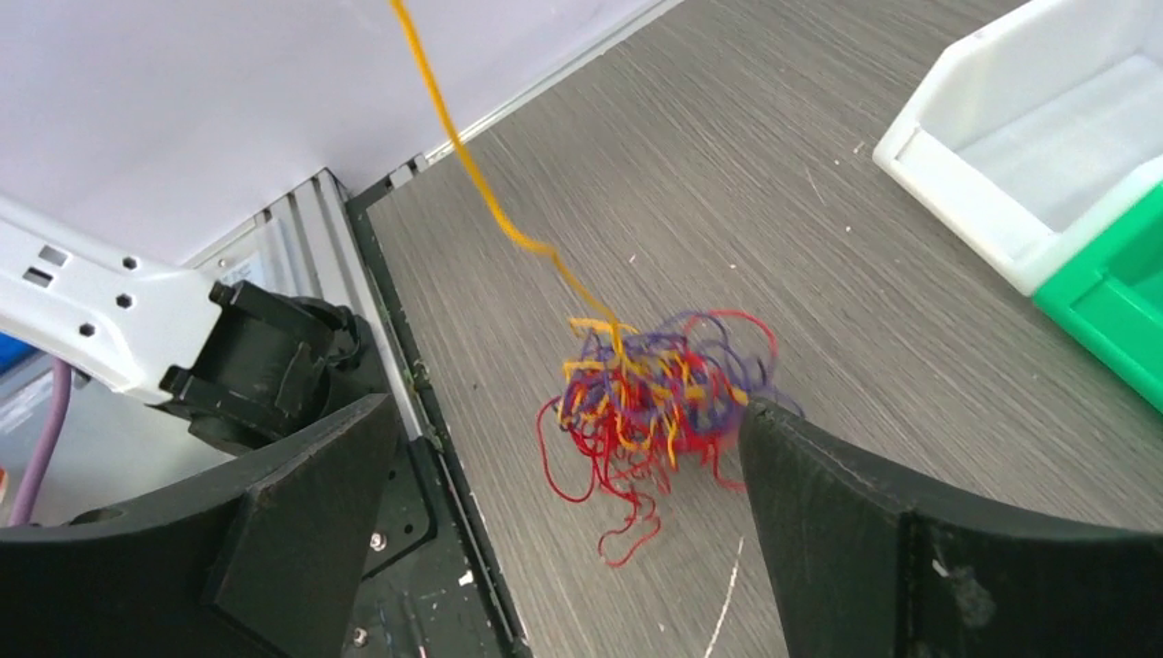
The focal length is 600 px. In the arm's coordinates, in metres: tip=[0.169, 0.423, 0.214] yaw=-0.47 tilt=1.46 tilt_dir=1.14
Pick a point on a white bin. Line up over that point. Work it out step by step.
White bin: pixel (1019, 147)
Spot straight below the gripper: (694, 569)
Offset right in the image: about 0.223 m
Offset up in the image: about 0.220 m
Image right, in the arm's axes = (cos(yaw), sin(yaw)) = (cos(-0.47), sin(-0.47)) = (0.892, -0.453)
Image up, in the arm's axes = (-sin(yaw), cos(yaw)) = (0.453, 0.892)
Move = offset right * image right + offset up * image up = 0.223 * (0.892, -0.453) + 0.220 * (0.453, 0.892) = (0.299, 0.095) m
Target = tip + move = (0.169, 0.423) + (0.299, 0.095) = (0.468, 0.518) m
Distance to move = sqrt(0.299^2 + 0.095^2) = 0.314 m
Lined up before moving (within 0.02 m)? 0.314 >= 0.02, so no
